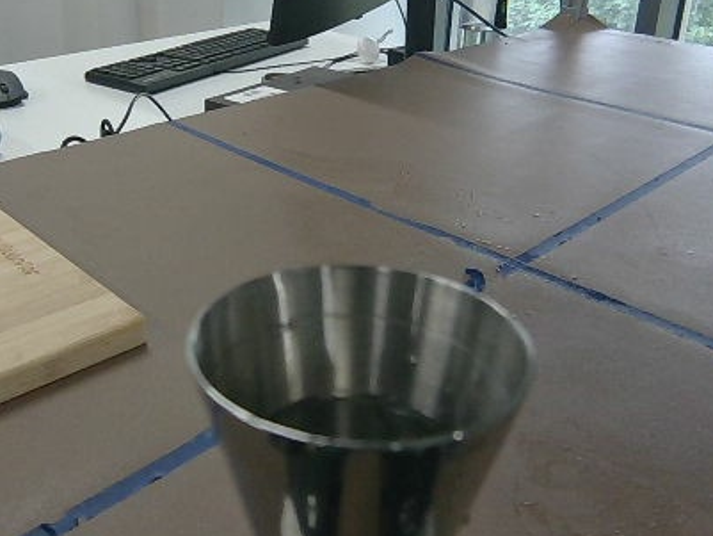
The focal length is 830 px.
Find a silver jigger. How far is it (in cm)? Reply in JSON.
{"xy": [363, 387], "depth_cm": 19.5}
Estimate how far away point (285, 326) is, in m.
0.194
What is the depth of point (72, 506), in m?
0.349
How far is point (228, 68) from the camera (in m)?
1.411
